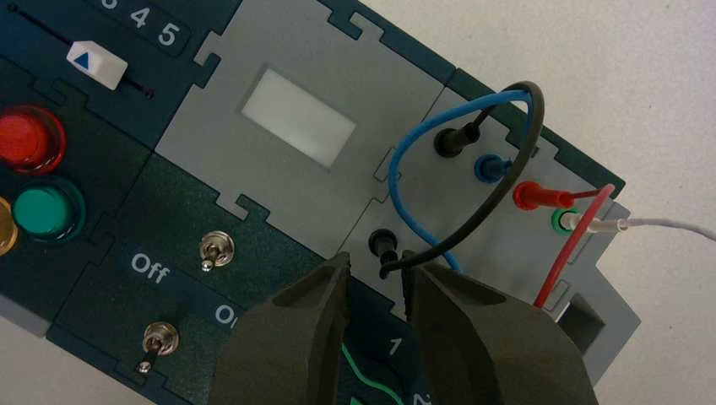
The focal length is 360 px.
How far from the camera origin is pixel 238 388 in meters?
0.07

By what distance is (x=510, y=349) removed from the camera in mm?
70

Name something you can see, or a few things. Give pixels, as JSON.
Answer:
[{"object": "red wire", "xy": [568, 245]}, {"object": "black wire", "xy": [499, 198]}]

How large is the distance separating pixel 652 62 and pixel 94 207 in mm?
359

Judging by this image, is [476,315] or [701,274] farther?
[701,274]

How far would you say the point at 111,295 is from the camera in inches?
6.85

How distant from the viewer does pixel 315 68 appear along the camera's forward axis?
6.55 inches

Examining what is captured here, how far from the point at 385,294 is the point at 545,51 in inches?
8.09

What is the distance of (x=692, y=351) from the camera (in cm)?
26.8

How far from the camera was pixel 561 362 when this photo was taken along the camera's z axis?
0.07m

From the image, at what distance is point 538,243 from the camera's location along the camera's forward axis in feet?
0.57

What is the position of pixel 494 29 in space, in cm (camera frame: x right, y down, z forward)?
(9.6, -12.0, 24.9)

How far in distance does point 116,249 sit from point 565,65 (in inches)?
11.77

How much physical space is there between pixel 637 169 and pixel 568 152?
13.4 cm

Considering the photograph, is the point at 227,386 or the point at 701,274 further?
the point at 701,274

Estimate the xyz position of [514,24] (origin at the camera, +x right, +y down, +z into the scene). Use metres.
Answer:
(0.110, -0.123, 0.249)

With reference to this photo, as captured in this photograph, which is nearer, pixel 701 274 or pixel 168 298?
pixel 168 298

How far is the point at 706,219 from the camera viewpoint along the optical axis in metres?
0.26
